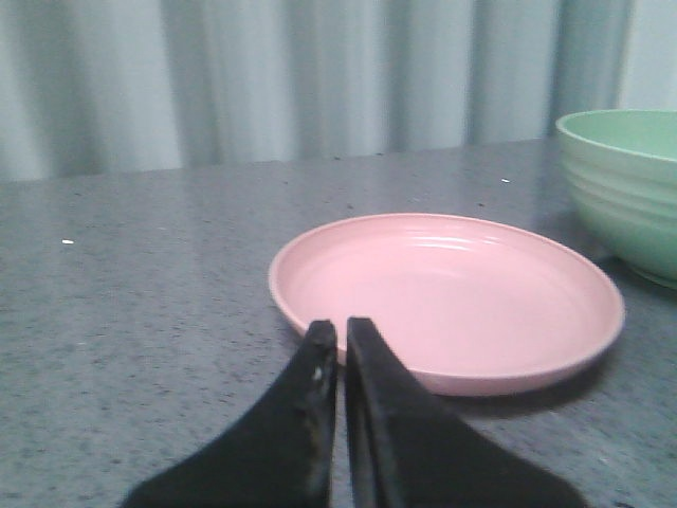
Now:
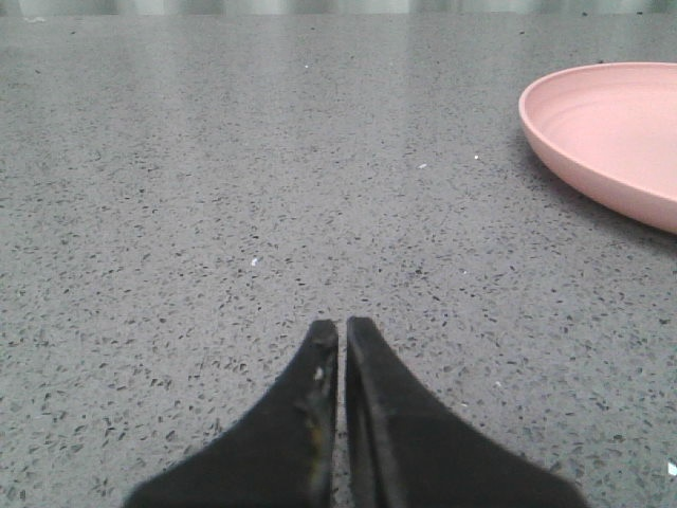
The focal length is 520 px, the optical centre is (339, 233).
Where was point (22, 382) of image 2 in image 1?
out of view
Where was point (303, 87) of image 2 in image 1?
[59, 268]
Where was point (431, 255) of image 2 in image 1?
hidden
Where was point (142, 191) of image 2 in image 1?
out of view
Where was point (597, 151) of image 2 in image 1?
[345, 305]
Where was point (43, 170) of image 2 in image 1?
out of view
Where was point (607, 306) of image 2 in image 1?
hidden
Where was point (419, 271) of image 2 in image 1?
hidden
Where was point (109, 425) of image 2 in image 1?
out of view
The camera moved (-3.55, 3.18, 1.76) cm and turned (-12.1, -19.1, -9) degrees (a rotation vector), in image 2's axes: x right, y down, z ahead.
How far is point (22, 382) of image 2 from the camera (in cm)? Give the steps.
Same point in image 1: out of view, so can't triangulate
Estimated depth ≈ 17.2 cm
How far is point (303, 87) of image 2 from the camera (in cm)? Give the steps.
Same point in image 1: (59, 268)
Lens distortion: small
With the camera's turn undone = (59, 268) rotated by (12.1, 19.1, 9) degrees = (259, 132)
Disparity in y = 132 − 87 = 45 px
Pixels from centre = 132 − 233 = -101 px
Depth = (focal length × move down − pixels from centre × move ahead) / disparity = (520 × 3.18 − (-101) × 1.76) / 45 = (1653.6 − (-177.76)) / 45 = 1831.36 / 45 = 40.7 cm
